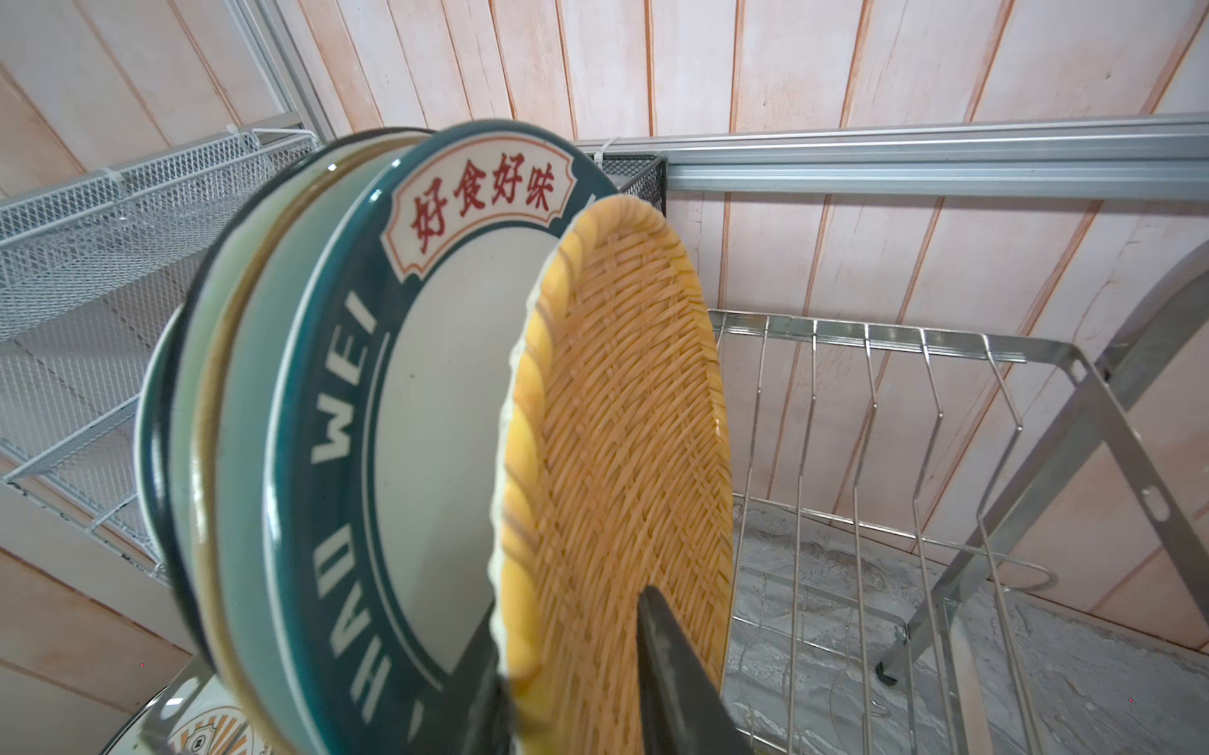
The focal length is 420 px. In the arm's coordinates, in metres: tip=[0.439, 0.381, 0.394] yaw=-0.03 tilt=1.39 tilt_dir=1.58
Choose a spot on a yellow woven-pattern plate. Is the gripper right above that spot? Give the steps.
Yellow woven-pattern plate: at (627, 538)
Going straight down, the gripper lands at: (570, 611)
Gap right in the image ≈ 0.013 m
Gap up in the image ≈ 0.033 m
Image right, in the arm's axes = (cos(yaw), sin(yaw)) = (cos(-0.03), sin(-0.03)) = (1.000, -0.030)
Image up, in the arm's axes = (-sin(yaw), cos(yaw)) = (0.030, 1.000)
Move = gap right × image right + gap up × image up = 0.013 × (1.000, -0.030) + 0.033 × (0.030, 1.000) = (0.014, 0.033) m
Goal = tip + move = (0.439, 0.381) + (0.014, 0.033) = (0.453, 0.414) m
Length of the move = √(0.014² + 0.033²) = 0.036 m
Lined up (within 0.02 m)? 0.036 ≥ 0.02, so no
